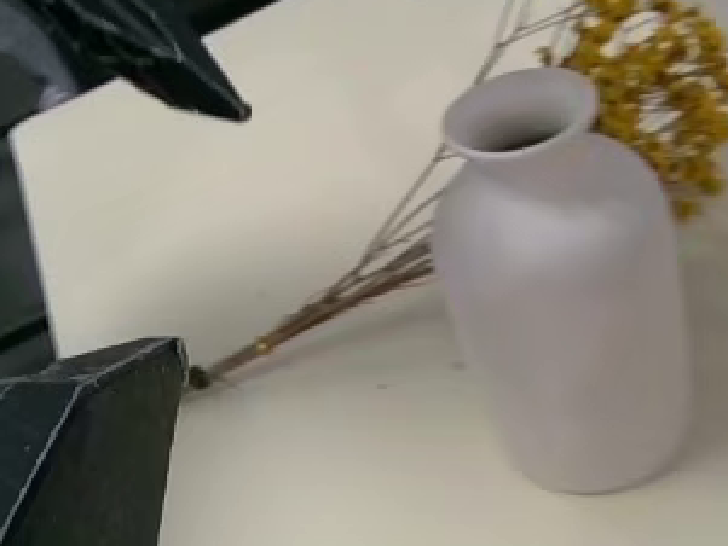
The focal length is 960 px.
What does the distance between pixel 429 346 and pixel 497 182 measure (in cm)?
15.1

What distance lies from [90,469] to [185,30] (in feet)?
0.586

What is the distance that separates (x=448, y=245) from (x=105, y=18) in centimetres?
12.1

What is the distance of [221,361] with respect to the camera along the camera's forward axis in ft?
1.467

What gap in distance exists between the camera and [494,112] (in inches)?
11.39

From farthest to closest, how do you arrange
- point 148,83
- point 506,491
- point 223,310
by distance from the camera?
point 223,310 → point 506,491 → point 148,83

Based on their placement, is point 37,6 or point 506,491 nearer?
point 37,6

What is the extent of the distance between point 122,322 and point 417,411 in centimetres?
18.2

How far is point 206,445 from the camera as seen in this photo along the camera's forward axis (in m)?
0.410

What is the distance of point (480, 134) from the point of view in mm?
289

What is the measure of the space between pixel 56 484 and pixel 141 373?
0.86 inches

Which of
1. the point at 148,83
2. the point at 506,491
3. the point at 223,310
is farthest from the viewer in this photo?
the point at 223,310

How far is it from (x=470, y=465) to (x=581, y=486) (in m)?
0.046

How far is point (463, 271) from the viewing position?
295 mm

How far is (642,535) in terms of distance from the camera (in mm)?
322

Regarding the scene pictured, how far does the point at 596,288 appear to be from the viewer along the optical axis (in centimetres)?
28.1

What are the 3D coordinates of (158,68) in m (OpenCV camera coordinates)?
(-0.051, -0.051, 0.238)

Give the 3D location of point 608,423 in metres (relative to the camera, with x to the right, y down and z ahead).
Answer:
(0.081, 0.050, 0.312)

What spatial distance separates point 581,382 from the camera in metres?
0.301

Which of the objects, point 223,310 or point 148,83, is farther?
point 223,310

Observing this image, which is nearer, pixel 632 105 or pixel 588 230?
pixel 588 230

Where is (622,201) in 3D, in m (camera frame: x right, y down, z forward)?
(0.077, -0.021, 0.281)

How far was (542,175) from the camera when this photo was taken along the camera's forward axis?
0.888 ft
